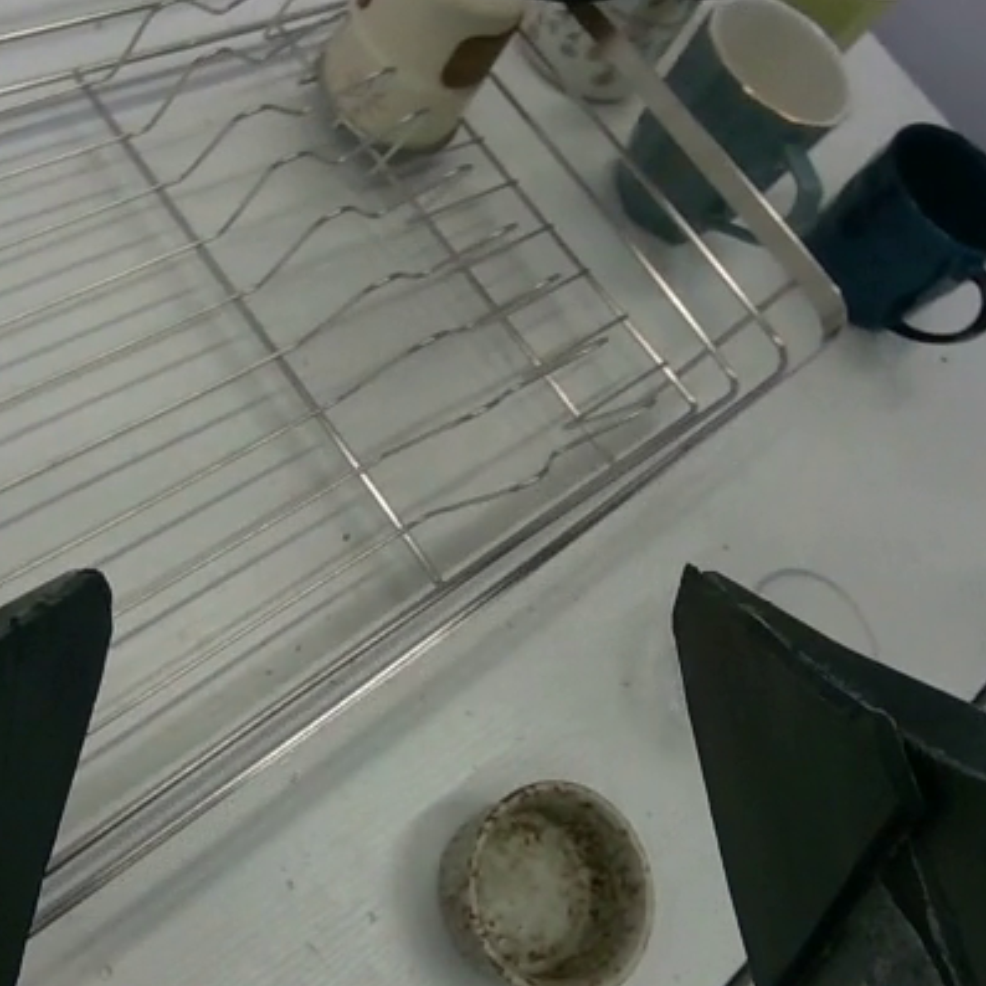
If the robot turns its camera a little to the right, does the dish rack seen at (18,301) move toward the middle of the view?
no
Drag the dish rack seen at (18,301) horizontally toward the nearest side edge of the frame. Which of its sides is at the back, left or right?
right
